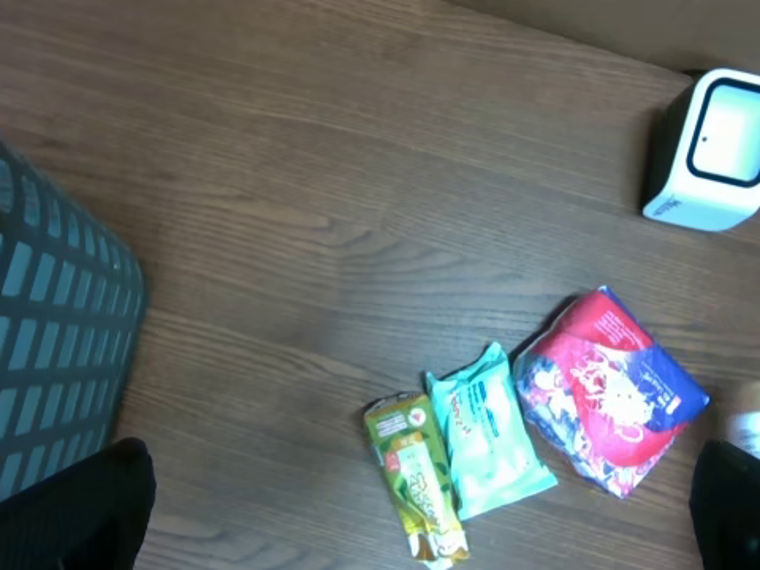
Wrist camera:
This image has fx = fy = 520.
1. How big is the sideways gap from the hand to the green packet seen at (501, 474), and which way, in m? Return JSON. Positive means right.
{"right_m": 0.073}
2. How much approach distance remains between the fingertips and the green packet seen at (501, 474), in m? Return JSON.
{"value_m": 0.248}
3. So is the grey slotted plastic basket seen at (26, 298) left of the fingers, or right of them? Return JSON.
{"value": "left"}
